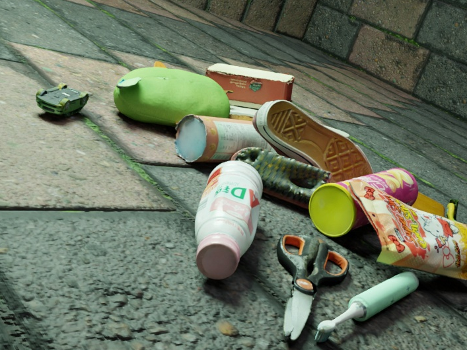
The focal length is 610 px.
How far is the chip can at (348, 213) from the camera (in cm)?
88.2
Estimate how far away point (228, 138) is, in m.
0.90
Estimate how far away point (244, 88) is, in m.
1.15
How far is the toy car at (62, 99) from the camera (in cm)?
84.4
